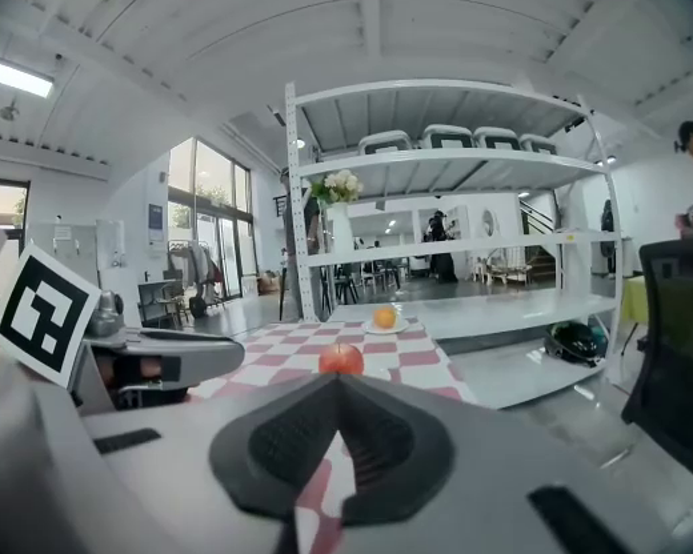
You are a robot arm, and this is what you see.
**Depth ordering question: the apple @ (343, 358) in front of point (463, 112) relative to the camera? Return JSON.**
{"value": true}

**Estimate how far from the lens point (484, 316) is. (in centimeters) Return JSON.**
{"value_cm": 96.2}

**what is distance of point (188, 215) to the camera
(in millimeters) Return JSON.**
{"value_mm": 3458}

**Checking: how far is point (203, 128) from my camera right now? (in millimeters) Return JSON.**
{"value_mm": 1549}

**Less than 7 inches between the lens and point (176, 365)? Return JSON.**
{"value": true}

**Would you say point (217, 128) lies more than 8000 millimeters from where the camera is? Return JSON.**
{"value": false}

